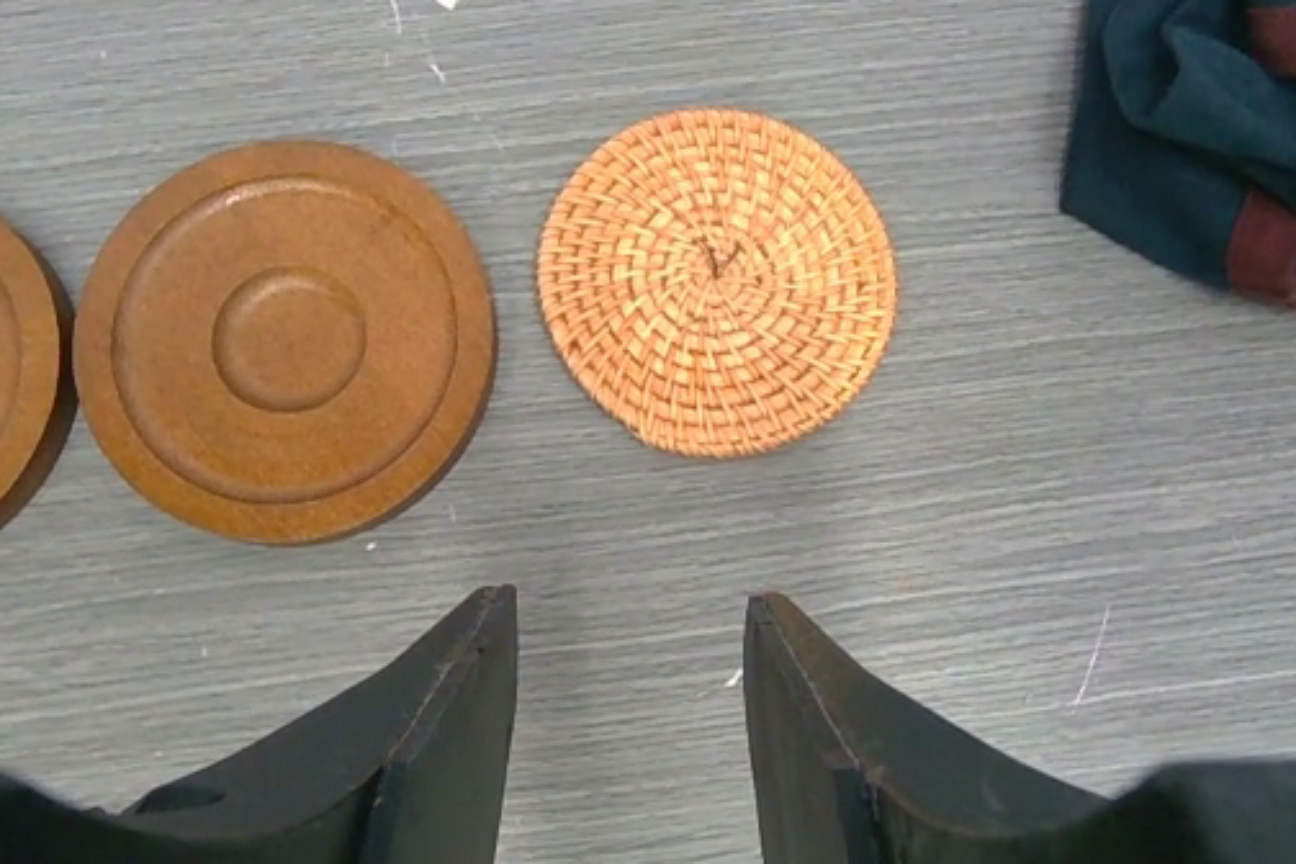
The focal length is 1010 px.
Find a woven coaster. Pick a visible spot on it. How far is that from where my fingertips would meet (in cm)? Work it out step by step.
Where the fingertips would meet: at (627, 613), depth ≈ 14.9 cm
Woven coaster: at (716, 273), depth ≈ 27.4 cm
Forward = object depth - fingertip depth = 27.4 - 14.9 = 12.5 cm
Right of the fingertips ≈ 2.2 cm
Down from the fingertips ≈ -7.7 cm
Distance = sqrt(forward^2 + right^2 + down^2) = sqrt(12.5^2 + 2.2^2 + (-7.7)^2) = 14.8 cm
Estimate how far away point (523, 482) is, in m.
0.269
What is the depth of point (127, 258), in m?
0.265
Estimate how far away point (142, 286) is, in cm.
26.5
